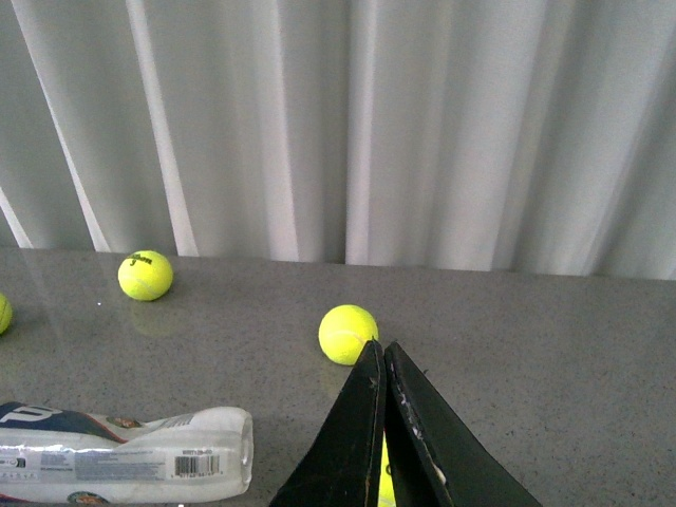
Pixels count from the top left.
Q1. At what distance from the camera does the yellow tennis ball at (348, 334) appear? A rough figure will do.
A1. 18in

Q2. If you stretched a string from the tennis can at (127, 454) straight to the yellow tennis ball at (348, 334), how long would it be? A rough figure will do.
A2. 9in

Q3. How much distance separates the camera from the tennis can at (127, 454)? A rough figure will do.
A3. 12in

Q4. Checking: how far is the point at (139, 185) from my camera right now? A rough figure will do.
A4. 27in

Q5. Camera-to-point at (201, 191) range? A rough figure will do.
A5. 25in

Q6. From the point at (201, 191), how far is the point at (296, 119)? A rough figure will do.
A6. 8in

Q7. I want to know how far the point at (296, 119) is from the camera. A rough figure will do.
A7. 22in

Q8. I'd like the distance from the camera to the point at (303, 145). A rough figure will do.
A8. 23in

